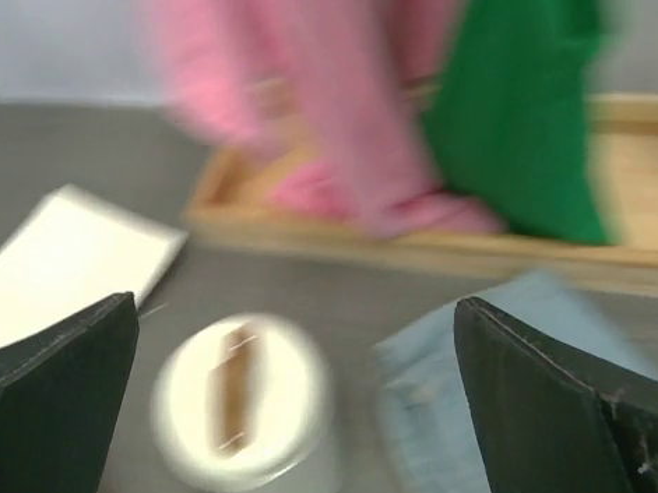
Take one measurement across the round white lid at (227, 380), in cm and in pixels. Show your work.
Real size: about 10.4 cm
Opposite edges: (197, 334), (283, 467)
Size in pixels = sqrt((283 - 197)^2 + (467 - 334)^2) = 158 px
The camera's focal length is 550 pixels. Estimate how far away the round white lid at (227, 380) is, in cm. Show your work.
Depth = focal length * real size / size in pixels = 550 * 10.4 / 158 = 36.2 cm
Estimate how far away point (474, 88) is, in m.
0.412
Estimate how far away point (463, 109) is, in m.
0.443
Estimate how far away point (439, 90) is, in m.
0.453
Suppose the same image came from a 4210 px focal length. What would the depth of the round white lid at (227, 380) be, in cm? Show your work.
Depth = focal length * real size / size in pixels = 4210 * 10.4 / 158 = 277.1 cm
